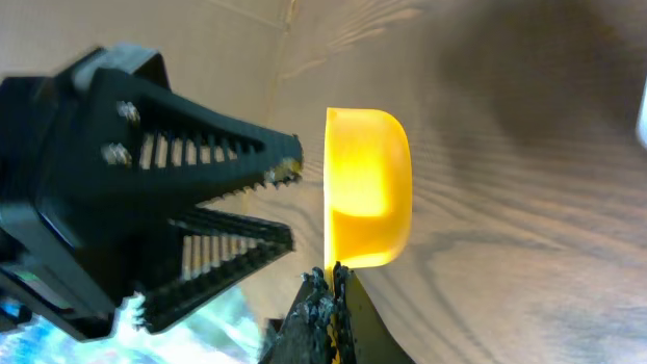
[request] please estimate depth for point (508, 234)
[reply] Somewhere near 19.7 cm.
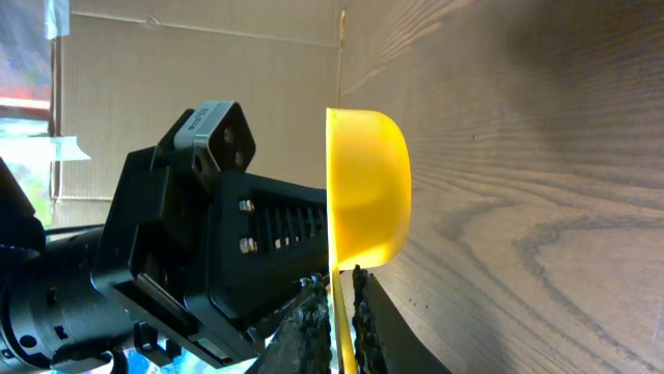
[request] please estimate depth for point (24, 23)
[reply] Somewhere near 65.5 cm.
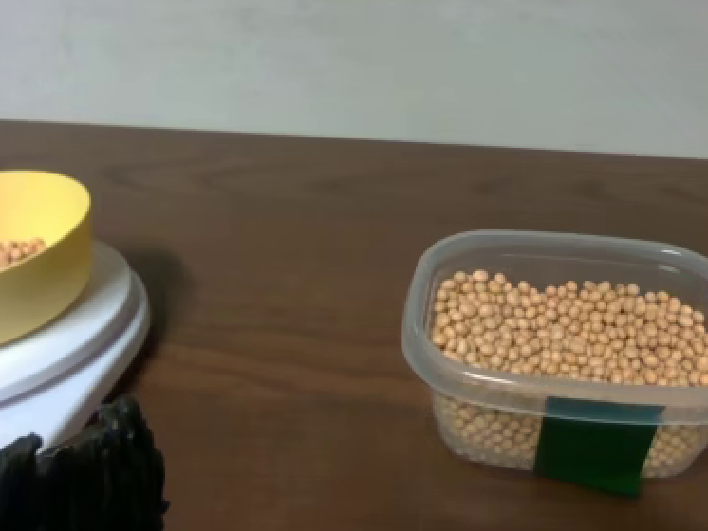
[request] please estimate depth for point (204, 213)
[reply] Somewhere near 51.2 cm.
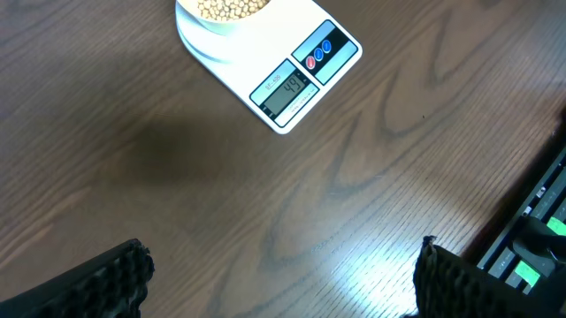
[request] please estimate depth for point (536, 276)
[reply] Somewhere near 31.0 cm.
